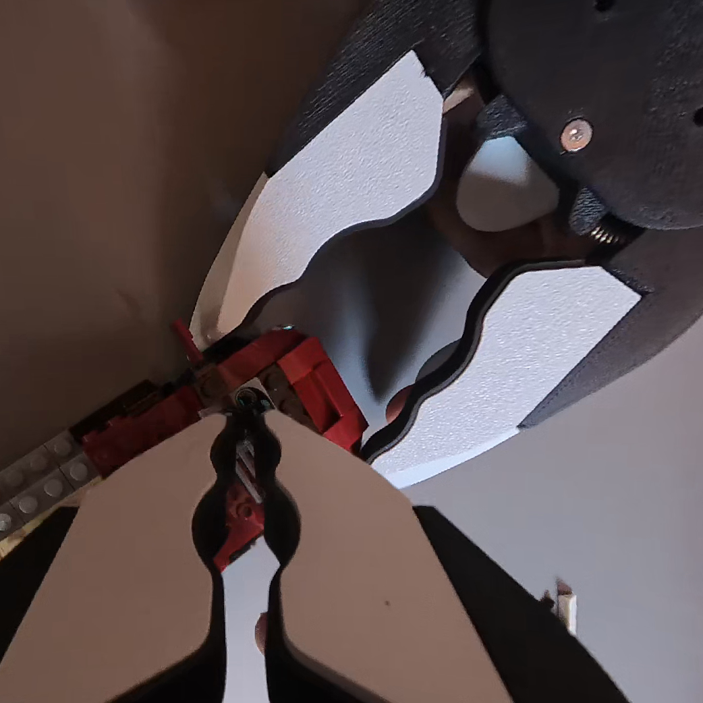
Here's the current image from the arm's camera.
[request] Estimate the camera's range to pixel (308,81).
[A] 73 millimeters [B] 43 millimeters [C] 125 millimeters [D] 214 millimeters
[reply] D
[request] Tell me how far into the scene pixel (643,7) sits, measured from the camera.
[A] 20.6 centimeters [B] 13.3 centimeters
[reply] B
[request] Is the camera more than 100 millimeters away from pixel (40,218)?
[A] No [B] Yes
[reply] B
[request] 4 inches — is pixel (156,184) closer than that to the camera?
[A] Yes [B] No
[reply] B
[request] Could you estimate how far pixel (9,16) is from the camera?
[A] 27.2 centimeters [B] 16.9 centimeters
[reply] B
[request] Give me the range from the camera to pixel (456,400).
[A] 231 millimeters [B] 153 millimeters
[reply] B
